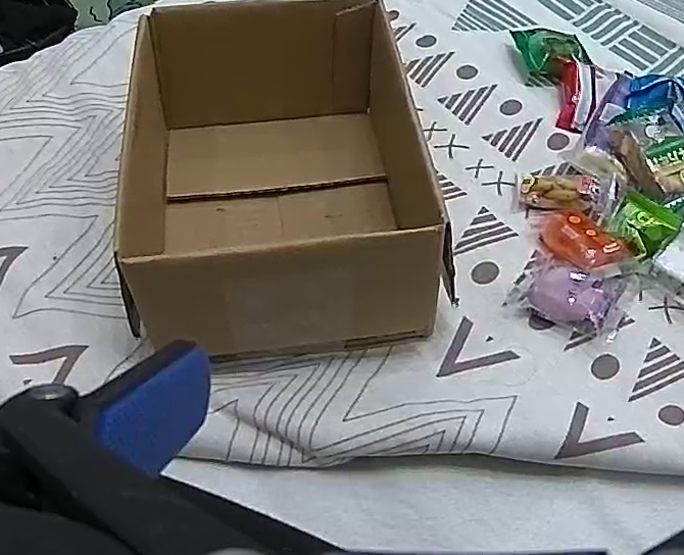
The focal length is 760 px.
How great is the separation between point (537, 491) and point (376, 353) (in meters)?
0.109

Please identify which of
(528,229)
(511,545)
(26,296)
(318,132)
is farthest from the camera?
(318,132)

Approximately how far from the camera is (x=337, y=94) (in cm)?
49.5

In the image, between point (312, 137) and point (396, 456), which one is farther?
point (312, 137)

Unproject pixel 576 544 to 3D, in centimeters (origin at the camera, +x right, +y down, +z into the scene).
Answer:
(10.6, 13.0, 33.4)

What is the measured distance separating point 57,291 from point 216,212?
0.110 metres

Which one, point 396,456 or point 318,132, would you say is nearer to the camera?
point 396,456

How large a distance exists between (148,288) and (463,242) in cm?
19.7

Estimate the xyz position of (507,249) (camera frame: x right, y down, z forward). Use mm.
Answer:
(99, -16, 446)

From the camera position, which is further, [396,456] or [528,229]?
[528,229]

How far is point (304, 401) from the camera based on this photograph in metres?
0.372

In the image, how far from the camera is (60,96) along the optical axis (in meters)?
0.505

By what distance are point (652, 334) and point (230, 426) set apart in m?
0.234

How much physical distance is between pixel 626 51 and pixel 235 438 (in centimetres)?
44.0

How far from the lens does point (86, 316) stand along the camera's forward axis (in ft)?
1.317

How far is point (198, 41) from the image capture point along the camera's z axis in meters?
0.459

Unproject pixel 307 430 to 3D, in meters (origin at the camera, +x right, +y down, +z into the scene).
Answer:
(-0.017, 0.073, 0.361)

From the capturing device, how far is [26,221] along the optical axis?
0.440m

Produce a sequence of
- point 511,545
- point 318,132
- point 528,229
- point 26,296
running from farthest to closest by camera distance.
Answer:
1. point 318,132
2. point 528,229
3. point 26,296
4. point 511,545

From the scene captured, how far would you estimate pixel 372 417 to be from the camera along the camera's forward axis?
0.358 meters

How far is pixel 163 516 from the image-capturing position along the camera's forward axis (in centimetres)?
7.3

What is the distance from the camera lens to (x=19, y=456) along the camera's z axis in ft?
0.285

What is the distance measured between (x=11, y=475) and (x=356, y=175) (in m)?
0.398
